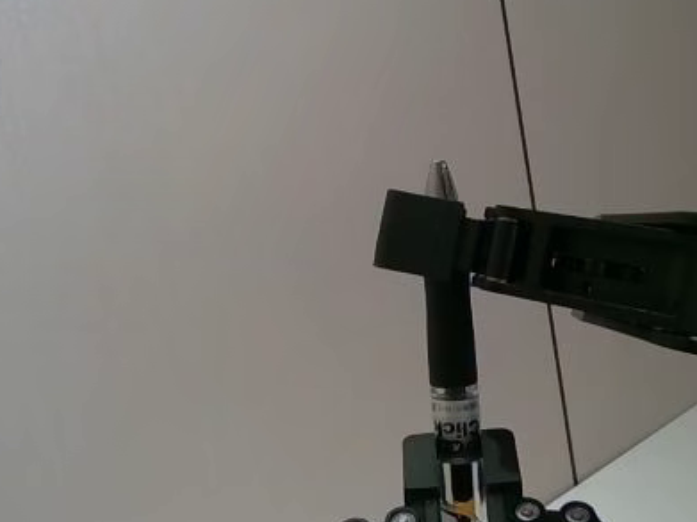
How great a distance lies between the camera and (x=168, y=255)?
0.413 meters

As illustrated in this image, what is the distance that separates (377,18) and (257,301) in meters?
0.205

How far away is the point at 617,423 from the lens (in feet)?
2.039

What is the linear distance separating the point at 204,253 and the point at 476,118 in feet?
0.746

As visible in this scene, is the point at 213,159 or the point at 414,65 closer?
the point at 213,159

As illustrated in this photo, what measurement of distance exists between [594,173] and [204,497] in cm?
39.7

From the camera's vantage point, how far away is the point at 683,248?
123 mm

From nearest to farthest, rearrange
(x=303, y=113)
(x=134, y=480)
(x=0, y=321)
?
(x=0, y=321) → (x=134, y=480) → (x=303, y=113)

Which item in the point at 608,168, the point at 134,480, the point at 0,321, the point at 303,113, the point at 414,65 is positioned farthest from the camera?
the point at 608,168

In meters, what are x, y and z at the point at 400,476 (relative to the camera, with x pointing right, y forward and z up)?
(0.037, 0.504, -0.152)

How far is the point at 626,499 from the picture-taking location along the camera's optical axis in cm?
56.4

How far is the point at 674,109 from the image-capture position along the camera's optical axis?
637 mm

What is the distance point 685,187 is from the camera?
2.142ft

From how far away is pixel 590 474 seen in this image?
0.608 m

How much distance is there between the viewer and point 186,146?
16.25 inches

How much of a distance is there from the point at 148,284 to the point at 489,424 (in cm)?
28.2

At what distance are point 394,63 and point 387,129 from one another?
0.151 ft

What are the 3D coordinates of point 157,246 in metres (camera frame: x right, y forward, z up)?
(-0.106, 0.409, 0.009)

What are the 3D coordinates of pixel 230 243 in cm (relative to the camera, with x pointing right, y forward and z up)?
(-6.9, 43.0, 1.1)

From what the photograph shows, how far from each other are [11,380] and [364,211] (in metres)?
0.224

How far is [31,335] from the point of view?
382 mm

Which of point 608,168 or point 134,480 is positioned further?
point 608,168

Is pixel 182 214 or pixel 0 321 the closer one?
pixel 0 321
